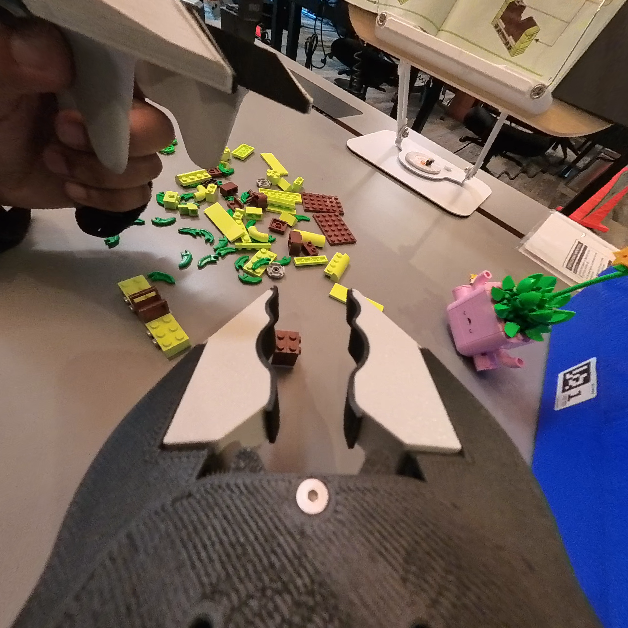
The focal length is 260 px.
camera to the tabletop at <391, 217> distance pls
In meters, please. Approx. 0.331 meters
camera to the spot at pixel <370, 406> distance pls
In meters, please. Approx. 0.072 meters
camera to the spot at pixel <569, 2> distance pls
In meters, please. Approx. 0.238 meters
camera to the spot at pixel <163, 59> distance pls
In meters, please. Approx. 0.074 meters
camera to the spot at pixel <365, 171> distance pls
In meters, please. Approx. 0.388 meters
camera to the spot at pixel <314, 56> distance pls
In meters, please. Approx. 3.506 meters
